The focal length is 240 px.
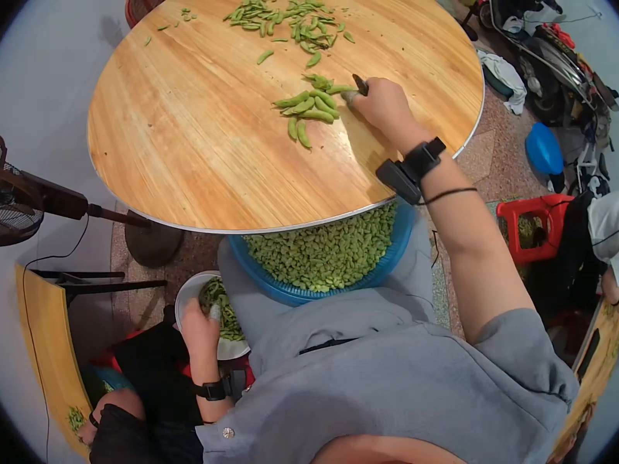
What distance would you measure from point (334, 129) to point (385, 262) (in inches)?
12.17

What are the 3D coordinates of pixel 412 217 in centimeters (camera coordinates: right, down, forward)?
(23.3, -3.2, 50.1)

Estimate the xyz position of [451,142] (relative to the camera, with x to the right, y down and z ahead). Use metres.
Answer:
(0.261, -0.163, 0.357)

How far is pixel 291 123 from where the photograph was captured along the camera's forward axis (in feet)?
1.159

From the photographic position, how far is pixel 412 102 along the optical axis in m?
0.365

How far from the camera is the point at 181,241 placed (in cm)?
110.7

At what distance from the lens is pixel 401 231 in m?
0.517

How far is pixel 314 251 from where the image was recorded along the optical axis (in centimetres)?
50.4

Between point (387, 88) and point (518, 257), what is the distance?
1.267m

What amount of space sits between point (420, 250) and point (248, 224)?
41.7 centimetres

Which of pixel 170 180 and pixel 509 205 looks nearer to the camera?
pixel 170 180

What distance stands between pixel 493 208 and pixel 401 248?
3.541 feet

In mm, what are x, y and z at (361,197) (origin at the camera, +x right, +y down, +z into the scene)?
(77, -52, 344)

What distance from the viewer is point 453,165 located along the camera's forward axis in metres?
0.256

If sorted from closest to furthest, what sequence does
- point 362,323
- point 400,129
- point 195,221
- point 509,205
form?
1. point 400,129
2. point 362,323
3. point 195,221
4. point 509,205

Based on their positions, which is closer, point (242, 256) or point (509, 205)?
point (242, 256)

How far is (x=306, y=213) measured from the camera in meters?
0.343

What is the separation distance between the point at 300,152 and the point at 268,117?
89 mm

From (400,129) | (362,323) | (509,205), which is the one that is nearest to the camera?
(400,129)

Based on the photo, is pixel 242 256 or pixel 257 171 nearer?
pixel 257 171

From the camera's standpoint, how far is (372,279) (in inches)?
19.57

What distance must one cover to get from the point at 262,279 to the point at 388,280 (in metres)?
0.268

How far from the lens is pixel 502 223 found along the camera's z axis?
3.618 feet
